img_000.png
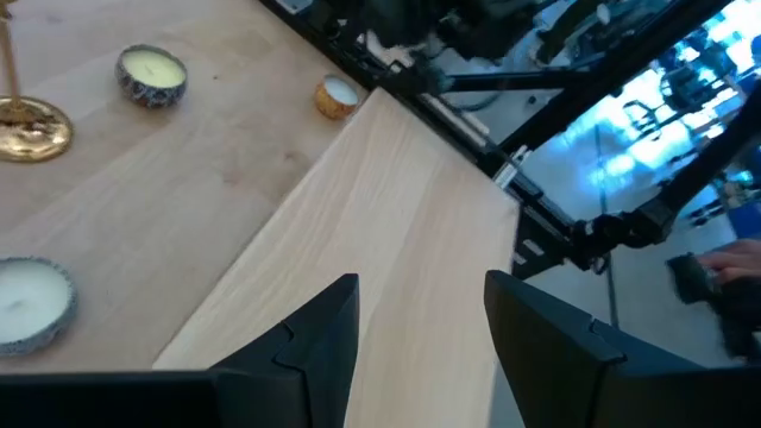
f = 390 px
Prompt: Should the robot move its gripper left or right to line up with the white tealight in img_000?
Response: Left

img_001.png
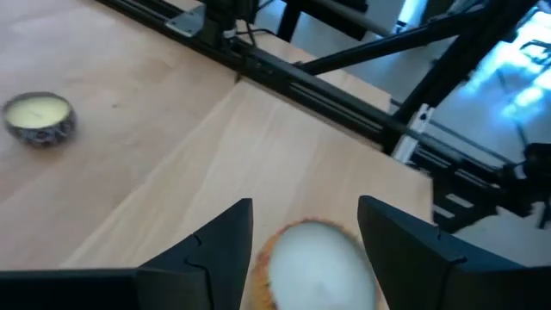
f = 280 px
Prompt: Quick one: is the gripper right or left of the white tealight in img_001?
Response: Right

